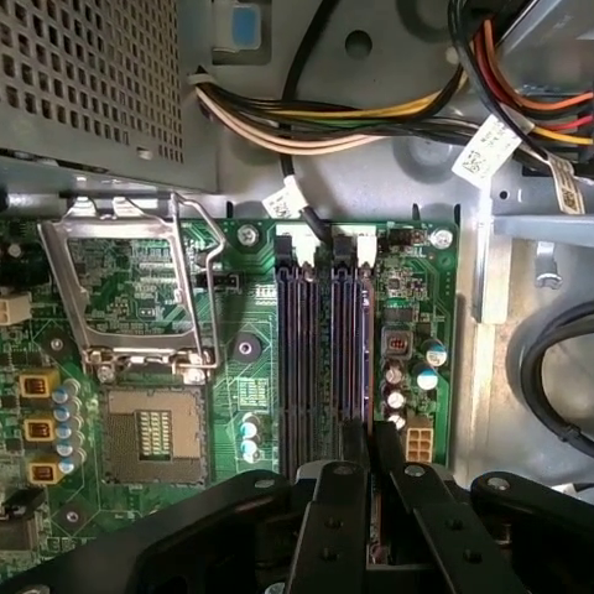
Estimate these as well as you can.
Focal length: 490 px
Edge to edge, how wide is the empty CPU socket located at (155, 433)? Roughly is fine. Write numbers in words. Forty-one millimetres.
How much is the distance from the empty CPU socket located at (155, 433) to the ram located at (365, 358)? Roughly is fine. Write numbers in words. Ninety-one millimetres.
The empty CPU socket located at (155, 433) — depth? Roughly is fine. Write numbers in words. One hundred ninety-seven millimetres.
